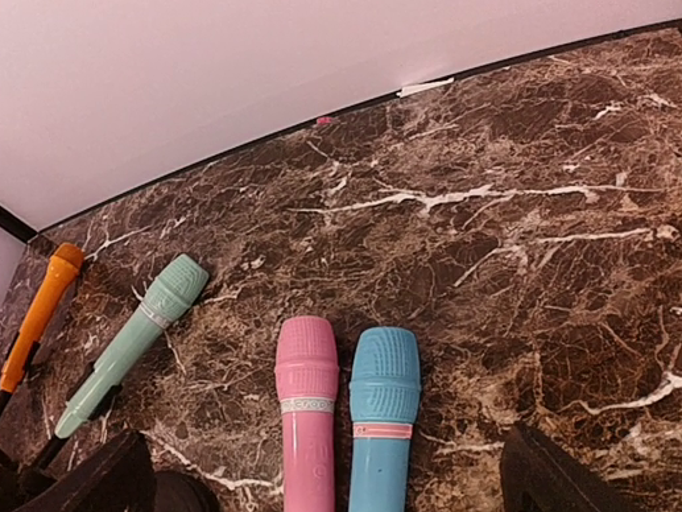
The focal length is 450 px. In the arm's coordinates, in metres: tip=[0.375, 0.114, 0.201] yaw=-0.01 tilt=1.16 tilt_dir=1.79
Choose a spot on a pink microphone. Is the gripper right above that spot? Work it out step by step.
Pink microphone: pixel (308, 366)
Where the gripper would land: (477, 492)
Error right in the image ≈ -0.094 m
Error up in the image ≈ 0.090 m
Image right, in the arm's axes = (cos(yaw), sin(yaw)) = (cos(-0.01), sin(-0.01)) = (1.000, -0.010)
Image up, in the arm's axes = (-sin(yaw), cos(yaw)) = (0.010, 1.000)
Move = error right × image right + error up × image up = -0.094 × (1.000, -0.010) + 0.090 × (0.010, 1.000) = (-0.093, 0.091) m
New position = tip + move = (0.375, 0.114) + (-0.093, 0.091) = (0.282, 0.205) m
Length of the move = √((-0.093)² + 0.091²) = 0.130 m
Lined up (within 0.02 m)? 0.130 ≥ 0.02, so no
